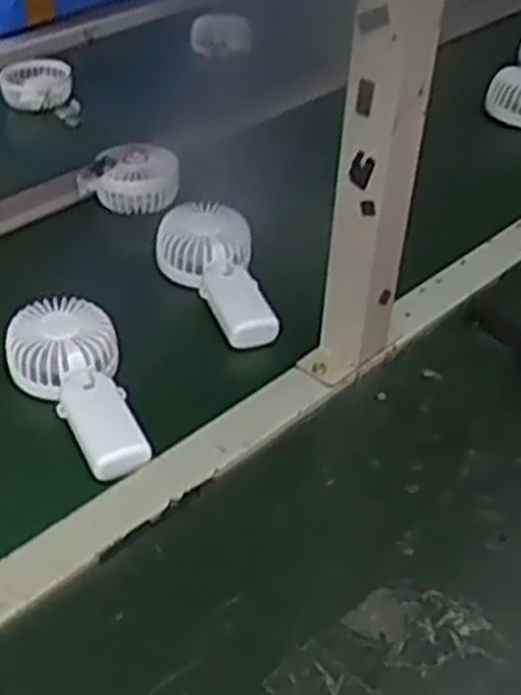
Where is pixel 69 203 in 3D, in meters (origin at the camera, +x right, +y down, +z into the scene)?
(-0.196, -0.144, 0.910)

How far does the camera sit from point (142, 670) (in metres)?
0.488

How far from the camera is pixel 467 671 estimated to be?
0.493 m

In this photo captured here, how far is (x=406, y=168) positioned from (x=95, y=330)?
26.3 centimetres

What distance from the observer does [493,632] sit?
1.698ft

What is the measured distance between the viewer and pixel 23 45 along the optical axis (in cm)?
124.8

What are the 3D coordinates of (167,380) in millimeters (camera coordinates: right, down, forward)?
(-86, 32, 797)

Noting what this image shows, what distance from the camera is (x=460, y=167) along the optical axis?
1107 mm

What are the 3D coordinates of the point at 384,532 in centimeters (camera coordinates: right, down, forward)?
(8.5, 12.8, 58.6)

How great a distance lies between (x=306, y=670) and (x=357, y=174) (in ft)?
1.101

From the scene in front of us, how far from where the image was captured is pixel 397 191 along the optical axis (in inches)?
24.84

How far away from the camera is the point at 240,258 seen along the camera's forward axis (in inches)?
31.71

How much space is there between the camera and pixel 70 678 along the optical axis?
0.477 meters

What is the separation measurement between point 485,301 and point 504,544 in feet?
0.954

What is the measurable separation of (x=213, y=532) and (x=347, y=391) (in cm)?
18.0

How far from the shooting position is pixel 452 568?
559 mm

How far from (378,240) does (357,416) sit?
0.439ft
